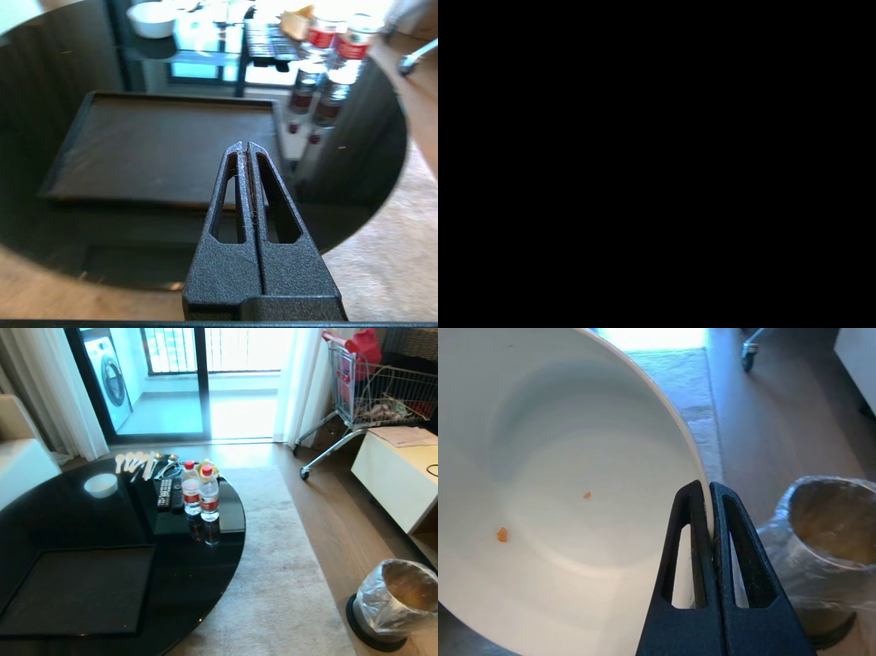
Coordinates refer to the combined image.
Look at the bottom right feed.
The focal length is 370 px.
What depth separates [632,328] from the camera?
1791 mm

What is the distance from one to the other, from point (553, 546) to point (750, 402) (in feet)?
4.259

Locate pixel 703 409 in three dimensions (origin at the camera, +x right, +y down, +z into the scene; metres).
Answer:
(0.169, -0.298, 1.345)

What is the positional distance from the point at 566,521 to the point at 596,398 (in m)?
0.057

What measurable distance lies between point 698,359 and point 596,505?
1529 mm

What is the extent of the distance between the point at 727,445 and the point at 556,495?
42.54 inches

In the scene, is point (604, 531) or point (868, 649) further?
point (868, 649)

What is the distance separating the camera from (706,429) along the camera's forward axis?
49.82 inches

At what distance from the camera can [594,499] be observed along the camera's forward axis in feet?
0.548

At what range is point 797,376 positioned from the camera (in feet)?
4.741

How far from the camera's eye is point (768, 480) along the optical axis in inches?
43.32

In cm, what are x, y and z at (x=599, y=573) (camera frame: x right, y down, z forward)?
(-2.6, 3.8, 17.0)

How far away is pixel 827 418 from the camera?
126.7 centimetres

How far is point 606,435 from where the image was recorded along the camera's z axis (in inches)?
6.06

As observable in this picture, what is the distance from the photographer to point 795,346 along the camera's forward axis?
5.230 feet

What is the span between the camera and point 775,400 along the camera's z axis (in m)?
1.355

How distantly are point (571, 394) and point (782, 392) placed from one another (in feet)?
4.531

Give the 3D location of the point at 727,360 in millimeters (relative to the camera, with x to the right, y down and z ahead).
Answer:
(298, -552, 1553)

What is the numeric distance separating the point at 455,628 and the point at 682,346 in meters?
1.380
